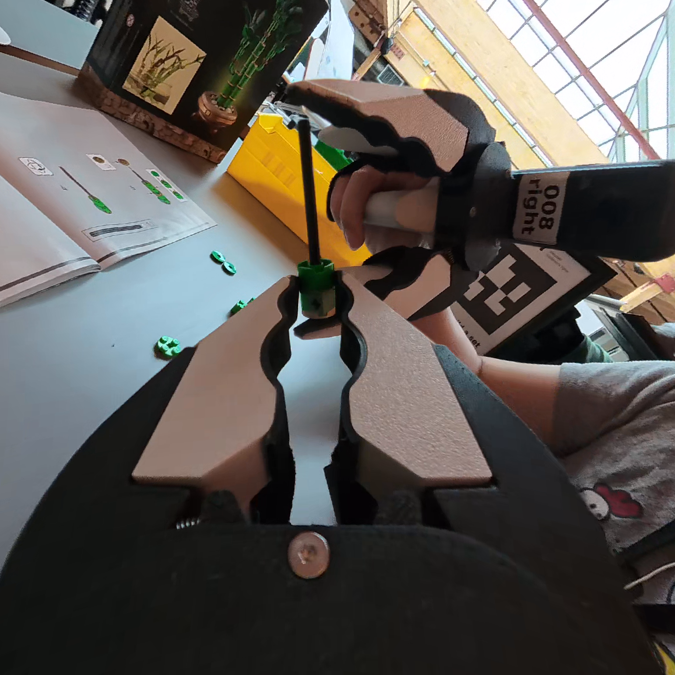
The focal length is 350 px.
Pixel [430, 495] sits 6.6 cm from the camera.
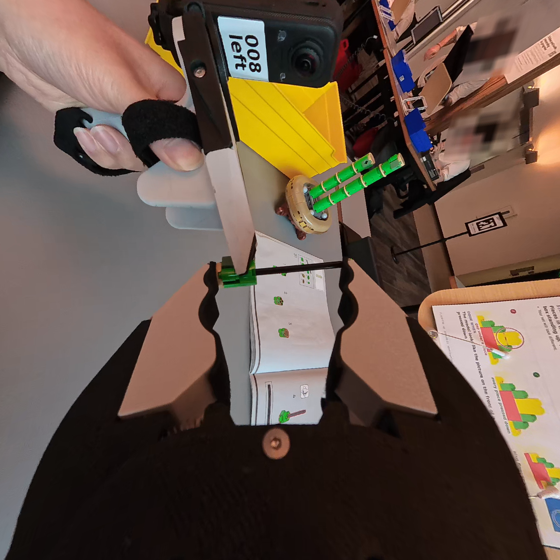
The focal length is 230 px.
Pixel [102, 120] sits 14.5 cm from the camera.
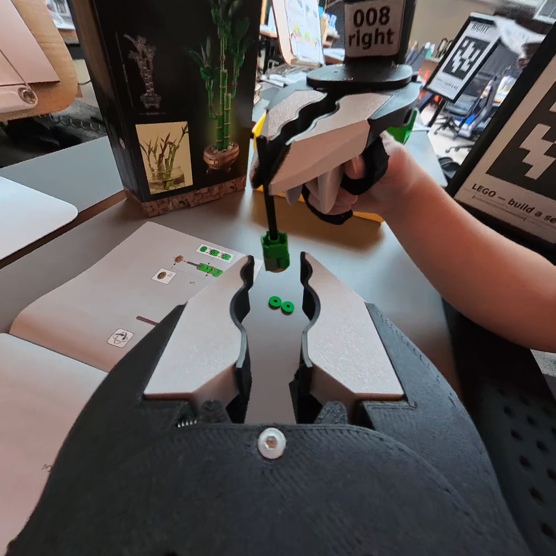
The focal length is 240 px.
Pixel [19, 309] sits 22.4 cm from the camera.
